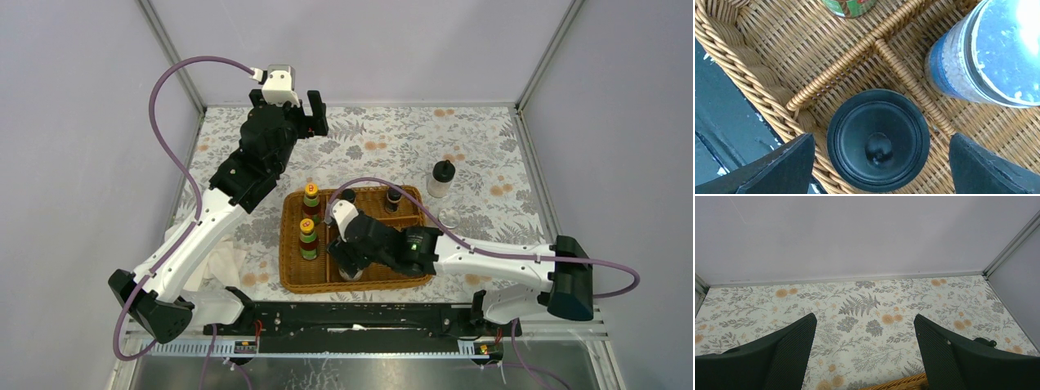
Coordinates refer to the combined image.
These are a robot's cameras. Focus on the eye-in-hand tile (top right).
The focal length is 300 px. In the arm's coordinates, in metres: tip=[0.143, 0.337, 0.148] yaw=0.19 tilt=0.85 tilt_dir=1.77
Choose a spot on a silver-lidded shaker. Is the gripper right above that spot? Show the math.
Silver-lidded shaker: at (1026, 45)
Spot straight below the gripper: (881, 134)
Error right in the picture ≈ 0.066 m
Error up in the picture ≈ 0.044 m
Picture right, in the arm's axes = (cos(yaw), sin(yaw)) = (cos(0.19), sin(0.19)) = (0.982, 0.189)
Picture up, in the arm's axes = (-sin(yaw), cos(yaw)) = (-0.189, 0.982)
Move = error right × picture right + error up × picture up = 0.066 × (0.982, 0.189) + 0.044 × (-0.189, 0.982) = (0.056, 0.056) m
Goal = tip + move = (0.143, 0.337) + (0.056, 0.056) = (0.199, 0.393) m
Length of the move = √(0.056² + 0.056²) = 0.079 m
Lined up (within 0.02 m)? 0.079 ≥ 0.02, so no
